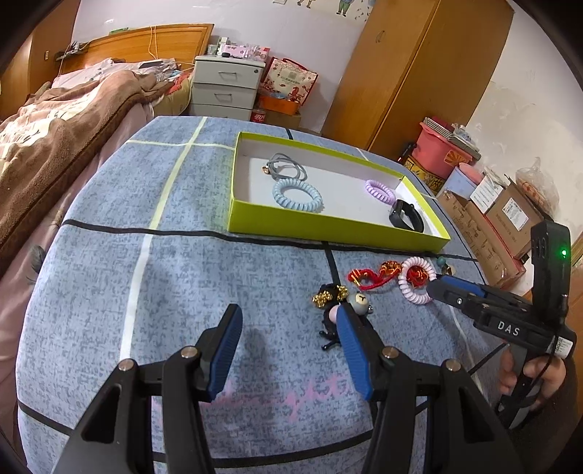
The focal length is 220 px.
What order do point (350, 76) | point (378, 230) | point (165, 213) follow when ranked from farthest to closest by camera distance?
point (350, 76), point (378, 230), point (165, 213)

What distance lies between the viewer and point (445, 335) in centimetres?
17.7

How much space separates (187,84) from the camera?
2.961 ft

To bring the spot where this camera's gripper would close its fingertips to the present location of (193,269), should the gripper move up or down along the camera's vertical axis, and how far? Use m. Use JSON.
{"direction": "up", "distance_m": 0.021}

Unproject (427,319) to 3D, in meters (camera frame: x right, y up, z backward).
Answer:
(0.138, -0.068, -0.185)

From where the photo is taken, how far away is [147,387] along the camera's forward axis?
5.9 centimetres

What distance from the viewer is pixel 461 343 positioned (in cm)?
17.5

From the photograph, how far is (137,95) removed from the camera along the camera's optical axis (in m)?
0.470

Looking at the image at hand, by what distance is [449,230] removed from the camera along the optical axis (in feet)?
1.086

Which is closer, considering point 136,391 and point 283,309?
point 136,391

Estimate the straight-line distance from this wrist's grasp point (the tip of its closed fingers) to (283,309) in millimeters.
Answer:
23

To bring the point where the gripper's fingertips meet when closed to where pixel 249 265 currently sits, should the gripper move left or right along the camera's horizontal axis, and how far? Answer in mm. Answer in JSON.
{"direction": "left", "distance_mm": 29}

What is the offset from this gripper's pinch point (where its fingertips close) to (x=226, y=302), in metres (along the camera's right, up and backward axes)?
(-0.041, 0.000, -0.012)

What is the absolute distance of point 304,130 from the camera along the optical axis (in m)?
1.689

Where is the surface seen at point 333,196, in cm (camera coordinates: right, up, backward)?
(5.6, 6.7, -26.5)

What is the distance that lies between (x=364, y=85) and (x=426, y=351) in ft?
4.679

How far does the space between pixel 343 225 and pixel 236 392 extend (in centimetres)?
15.4

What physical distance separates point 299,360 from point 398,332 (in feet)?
0.307

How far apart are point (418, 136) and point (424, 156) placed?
0.136m

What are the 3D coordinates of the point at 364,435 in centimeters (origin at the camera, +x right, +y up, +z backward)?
(4.9, -11.8, -10.2)

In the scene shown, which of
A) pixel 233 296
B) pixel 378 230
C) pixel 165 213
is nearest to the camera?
pixel 233 296

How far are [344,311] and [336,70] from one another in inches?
73.55

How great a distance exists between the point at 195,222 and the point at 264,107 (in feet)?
4.853

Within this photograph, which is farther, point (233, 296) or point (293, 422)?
point (233, 296)

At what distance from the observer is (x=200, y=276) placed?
0.485ft

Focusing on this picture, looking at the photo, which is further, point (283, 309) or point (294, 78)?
point (294, 78)

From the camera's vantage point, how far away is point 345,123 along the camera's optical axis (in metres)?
1.261
